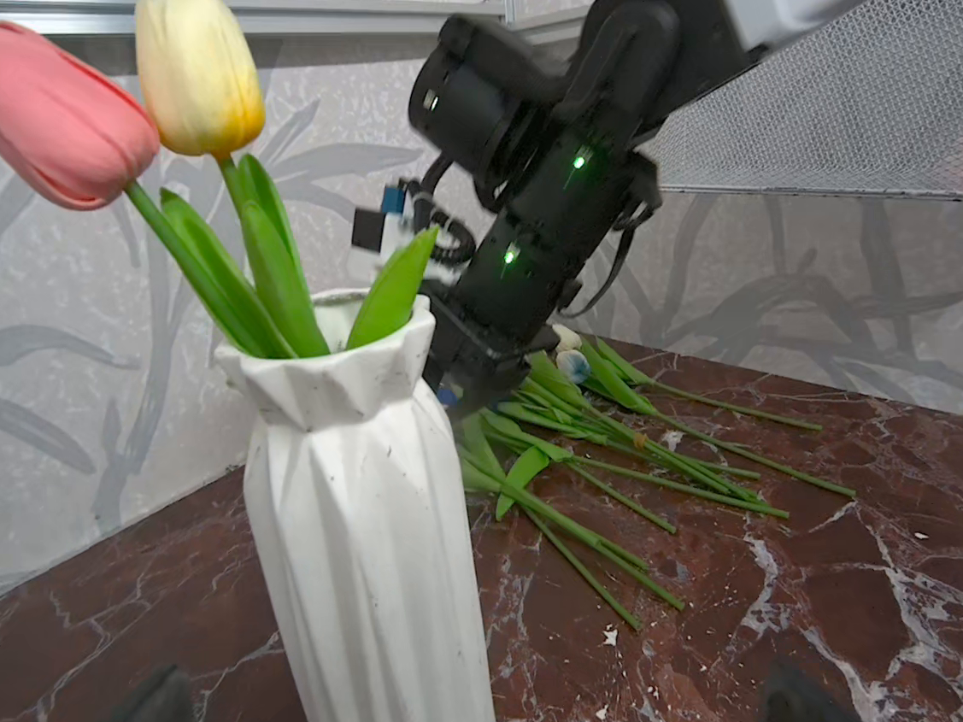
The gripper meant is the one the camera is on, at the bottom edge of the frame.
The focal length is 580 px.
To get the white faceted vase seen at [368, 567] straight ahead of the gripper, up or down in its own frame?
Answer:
In the gripper's own frame, pointing straight at the white faceted vase seen at [368, 567] requires the gripper to move down.
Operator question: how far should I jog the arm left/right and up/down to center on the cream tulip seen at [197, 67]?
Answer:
7.4 cm to the left and 8.6 cm up.
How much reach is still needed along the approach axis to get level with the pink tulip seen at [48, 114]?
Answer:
9.0 cm more.
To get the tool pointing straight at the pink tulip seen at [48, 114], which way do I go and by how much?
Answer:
Shift it 10.2 cm to the left and 7.6 cm up.
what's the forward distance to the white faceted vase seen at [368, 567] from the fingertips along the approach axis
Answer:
8.1 cm along the approach axis.
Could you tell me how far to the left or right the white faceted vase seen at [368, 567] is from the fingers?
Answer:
I'd say 3.3 cm to the left.
